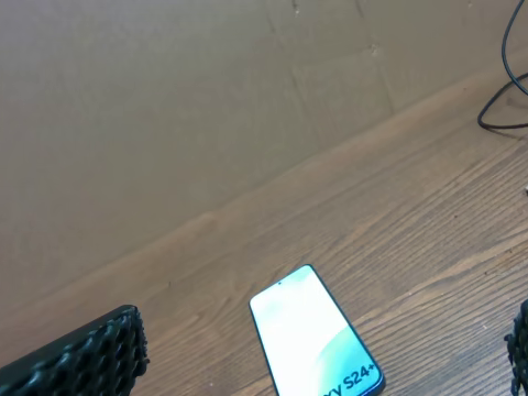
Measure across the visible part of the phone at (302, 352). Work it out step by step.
Physical size ≈ 7.3 cm
Endpoints: (271, 372), (349, 323)
Apparent size = √((349 - 271)² + (372 - 323)²) = 92 px
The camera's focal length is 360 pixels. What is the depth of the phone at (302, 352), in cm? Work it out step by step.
Depth = focal length · physical size / apparent size = 360 · 7.3 / 92 = 28.6 cm
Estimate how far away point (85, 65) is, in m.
0.490
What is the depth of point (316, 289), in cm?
33.7
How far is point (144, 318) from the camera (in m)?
0.427
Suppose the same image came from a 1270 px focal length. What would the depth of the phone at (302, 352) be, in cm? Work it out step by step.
Depth = focal length · physical size / apparent size = 1270 · 7.3 / 92 = 100.8 cm
